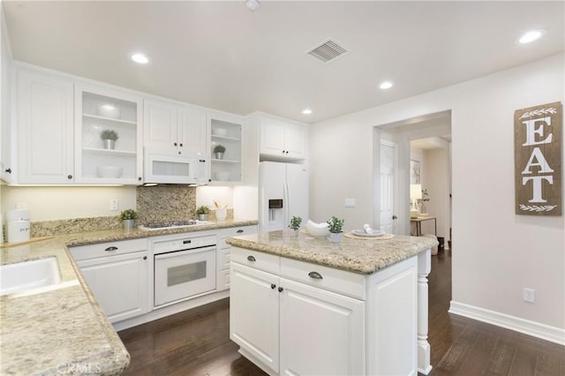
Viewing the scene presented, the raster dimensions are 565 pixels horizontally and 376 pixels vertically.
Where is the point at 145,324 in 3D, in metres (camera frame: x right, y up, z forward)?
(-1.42, -1.41, 2.74)

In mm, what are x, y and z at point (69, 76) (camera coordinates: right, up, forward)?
(-2055, 1077, 2551)

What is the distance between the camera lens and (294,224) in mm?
2137

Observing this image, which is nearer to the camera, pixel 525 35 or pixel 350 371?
pixel 350 371

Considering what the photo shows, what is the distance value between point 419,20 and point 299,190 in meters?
2.69

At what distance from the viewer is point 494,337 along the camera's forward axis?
2406 mm

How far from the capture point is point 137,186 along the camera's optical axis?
128 inches

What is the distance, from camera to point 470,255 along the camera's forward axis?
2795mm

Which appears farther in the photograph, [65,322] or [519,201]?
[519,201]

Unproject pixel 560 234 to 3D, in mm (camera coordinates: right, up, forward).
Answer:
(2425, -405, 2311)

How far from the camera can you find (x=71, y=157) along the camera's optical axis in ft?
8.51

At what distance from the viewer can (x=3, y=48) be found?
1.86 m

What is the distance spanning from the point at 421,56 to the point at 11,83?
352 centimetres

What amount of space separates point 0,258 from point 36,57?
1670mm

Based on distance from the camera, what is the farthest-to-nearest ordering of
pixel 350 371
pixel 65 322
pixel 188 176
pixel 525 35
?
pixel 188 176 > pixel 525 35 > pixel 350 371 > pixel 65 322

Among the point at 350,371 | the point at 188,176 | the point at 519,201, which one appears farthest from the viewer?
the point at 188,176

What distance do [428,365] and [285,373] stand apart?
3.59ft

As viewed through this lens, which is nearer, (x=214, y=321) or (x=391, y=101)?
(x=214, y=321)

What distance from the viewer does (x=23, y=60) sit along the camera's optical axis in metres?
2.28

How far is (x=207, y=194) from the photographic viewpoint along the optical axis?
3.91m

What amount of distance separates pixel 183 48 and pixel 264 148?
1884 millimetres

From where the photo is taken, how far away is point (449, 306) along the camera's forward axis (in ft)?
9.86

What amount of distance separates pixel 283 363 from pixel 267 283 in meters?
0.51
